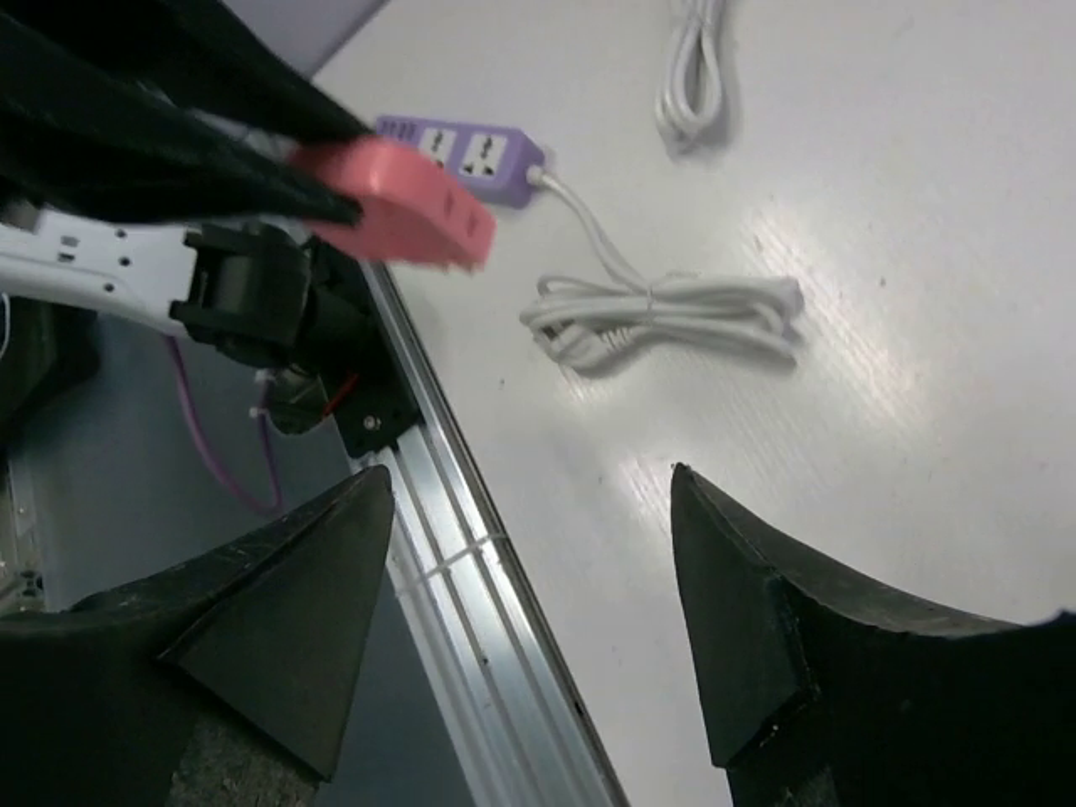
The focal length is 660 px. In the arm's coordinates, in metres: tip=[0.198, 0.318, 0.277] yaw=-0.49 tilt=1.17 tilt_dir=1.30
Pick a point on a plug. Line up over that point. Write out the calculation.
Plug: pixel (397, 204)
Going straight down, the gripper lands at: (761, 532)
Error right in the picture ≈ -0.045 m
Error up in the picture ≈ 0.082 m
Picture right, in the arm's axes = (cos(yaw), sin(yaw)) = (cos(-0.49), sin(-0.49)) = (0.882, -0.471)
Picture up, in the arm's axes = (-sin(yaw), cos(yaw)) = (0.471, 0.882)
Move = error right · picture right + error up · picture up = -0.045 · (0.882, -0.471) + 0.082 · (0.471, 0.882) = (-0.001, 0.094) m
Goal = tip + move = (0.198, 0.318) + (-0.001, 0.094) = (0.197, 0.412) m
Length of the move = √((-0.001)² + 0.094²) = 0.094 m
Lined up before moving (within 0.02 m)? 0.094 ≥ 0.02, so no
